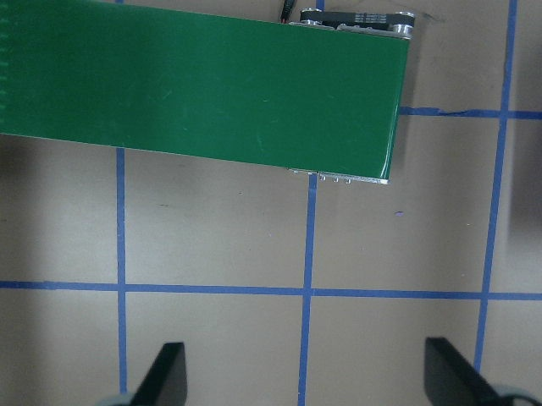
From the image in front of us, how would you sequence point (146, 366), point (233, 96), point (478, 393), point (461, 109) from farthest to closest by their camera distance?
point (146, 366) → point (461, 109) → point (233, 96) → point (478, 393)

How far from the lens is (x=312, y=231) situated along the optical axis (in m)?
0.51

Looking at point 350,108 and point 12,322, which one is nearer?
point 350,108

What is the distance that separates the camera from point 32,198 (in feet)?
1.64

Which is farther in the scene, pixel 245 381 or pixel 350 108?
pixel 245 381

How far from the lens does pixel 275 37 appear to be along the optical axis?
416 mm

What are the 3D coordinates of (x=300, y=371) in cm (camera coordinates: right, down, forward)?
(3.3, 23.6, 53.9)

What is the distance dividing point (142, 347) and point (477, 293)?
0.46 metres

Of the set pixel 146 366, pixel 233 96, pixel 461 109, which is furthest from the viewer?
pixel 146 366

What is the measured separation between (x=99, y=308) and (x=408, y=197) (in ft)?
1.43

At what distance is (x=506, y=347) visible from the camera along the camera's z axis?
539 millimetres

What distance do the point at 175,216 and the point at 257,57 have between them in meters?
0.23

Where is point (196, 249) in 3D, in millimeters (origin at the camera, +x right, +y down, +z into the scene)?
(-105, 64, 514)

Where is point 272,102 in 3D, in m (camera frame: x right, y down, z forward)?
(-0.004, -0.106, 0.424)

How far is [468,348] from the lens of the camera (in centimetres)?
53.8

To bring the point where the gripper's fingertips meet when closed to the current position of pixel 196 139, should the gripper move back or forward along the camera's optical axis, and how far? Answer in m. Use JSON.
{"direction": "forward", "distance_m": 0.265}

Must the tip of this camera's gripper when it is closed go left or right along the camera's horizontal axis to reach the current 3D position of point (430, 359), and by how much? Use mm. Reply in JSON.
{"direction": "right", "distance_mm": 44}

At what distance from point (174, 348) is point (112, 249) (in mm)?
415

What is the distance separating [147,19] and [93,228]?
26.8cm

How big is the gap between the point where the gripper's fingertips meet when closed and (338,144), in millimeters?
300

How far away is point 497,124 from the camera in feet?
1.64

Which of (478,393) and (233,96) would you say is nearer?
(478,393)

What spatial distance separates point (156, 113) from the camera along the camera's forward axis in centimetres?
42.3

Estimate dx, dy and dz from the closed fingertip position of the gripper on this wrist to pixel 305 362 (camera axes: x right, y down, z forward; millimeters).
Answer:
(29, 163, 377)

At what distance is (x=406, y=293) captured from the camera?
527mm

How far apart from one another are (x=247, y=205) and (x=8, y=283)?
0.33 metres

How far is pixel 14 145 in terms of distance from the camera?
491mm
